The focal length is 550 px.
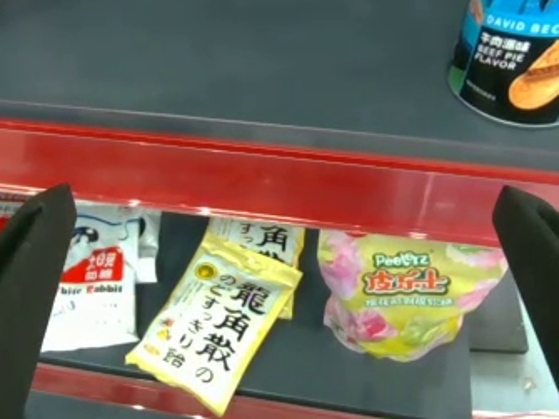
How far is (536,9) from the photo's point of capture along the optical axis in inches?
8.46

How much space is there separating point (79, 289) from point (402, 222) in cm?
51.1

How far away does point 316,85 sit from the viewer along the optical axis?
0.905 ft

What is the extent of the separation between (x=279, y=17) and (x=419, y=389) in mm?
480

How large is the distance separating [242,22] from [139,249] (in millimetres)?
453

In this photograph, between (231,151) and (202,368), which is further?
(202,368)

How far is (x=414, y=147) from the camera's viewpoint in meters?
0.254

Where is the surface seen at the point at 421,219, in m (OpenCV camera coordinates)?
(0.066, 0.005, 0.262)

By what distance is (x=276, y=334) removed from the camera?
0.668 m

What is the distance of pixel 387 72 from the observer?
28.3cm

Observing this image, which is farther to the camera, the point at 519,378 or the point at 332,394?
the point at 519,378

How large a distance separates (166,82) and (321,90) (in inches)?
3.11

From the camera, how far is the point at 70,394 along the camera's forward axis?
2.160ft

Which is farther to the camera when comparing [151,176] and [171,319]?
[171,319]

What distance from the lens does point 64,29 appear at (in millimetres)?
311

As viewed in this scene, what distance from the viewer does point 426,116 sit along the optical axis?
26.2 centimetres

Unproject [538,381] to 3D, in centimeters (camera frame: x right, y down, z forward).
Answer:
(54.1, 36.3, 117.5)
